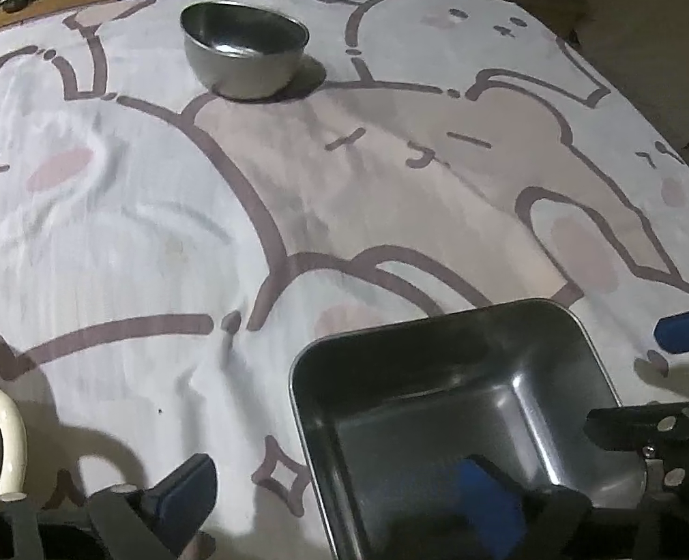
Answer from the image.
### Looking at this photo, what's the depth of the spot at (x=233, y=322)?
25.1 centimeters

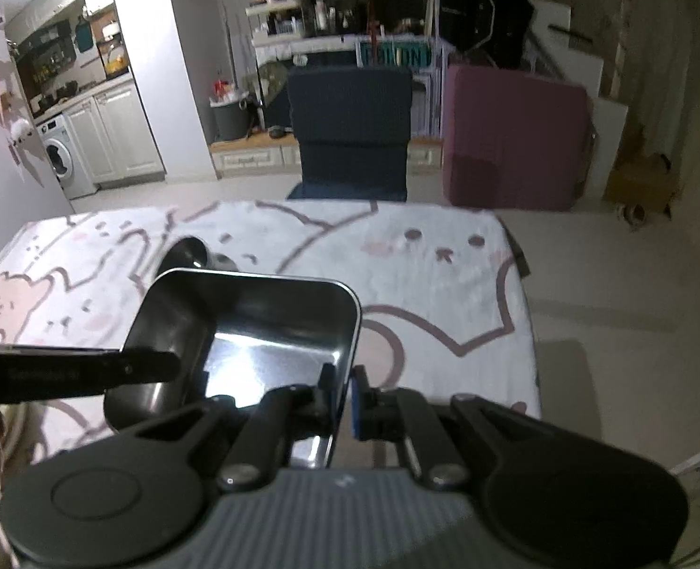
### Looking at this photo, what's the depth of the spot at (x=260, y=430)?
7.1 centimeters

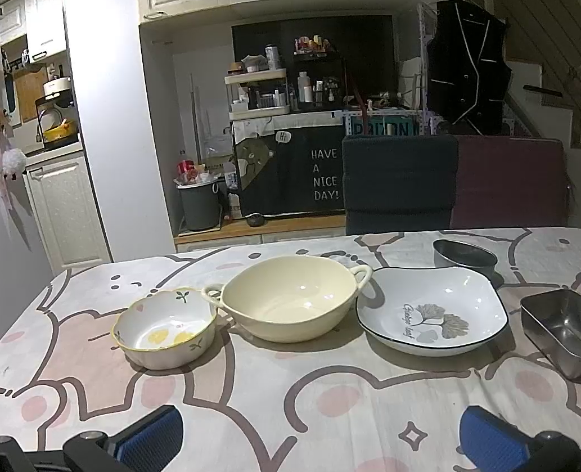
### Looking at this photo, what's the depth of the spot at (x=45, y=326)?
63.1 centimeters

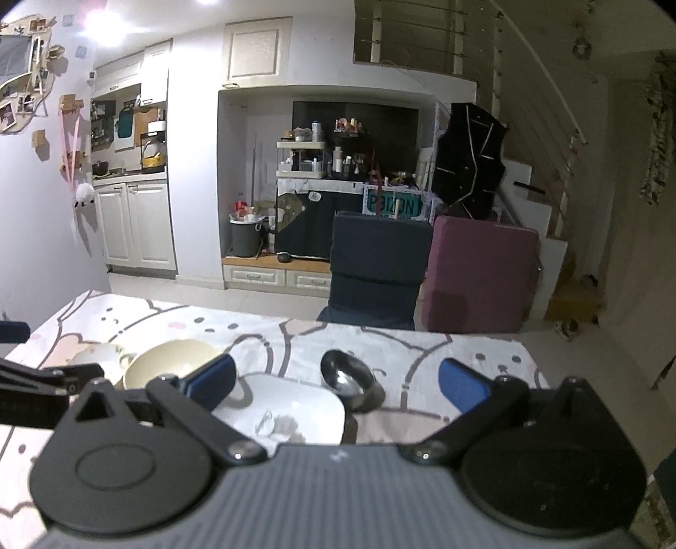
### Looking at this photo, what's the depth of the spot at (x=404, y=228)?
116.1 centimeters

